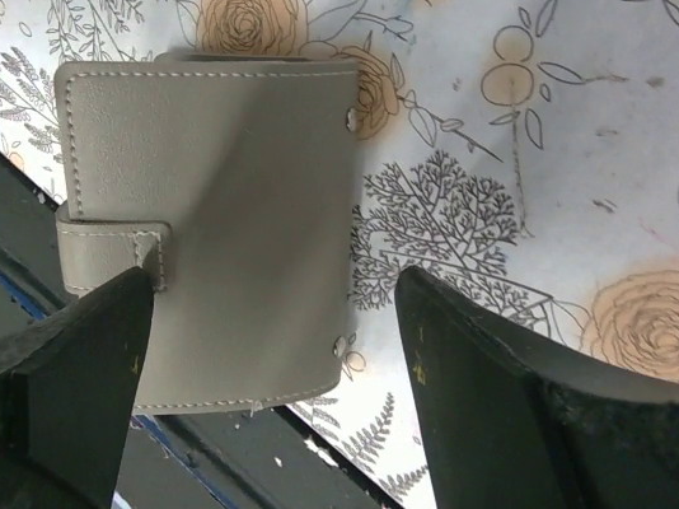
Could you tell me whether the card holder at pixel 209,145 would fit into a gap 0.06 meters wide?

No

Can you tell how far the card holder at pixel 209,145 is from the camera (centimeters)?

14.4 centimeters.

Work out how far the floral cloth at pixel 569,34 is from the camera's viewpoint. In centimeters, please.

It's roughly 13.2 centimeters from the lens.

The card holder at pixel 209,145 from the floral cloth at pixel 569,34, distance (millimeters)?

It comes to 93 millimeters.

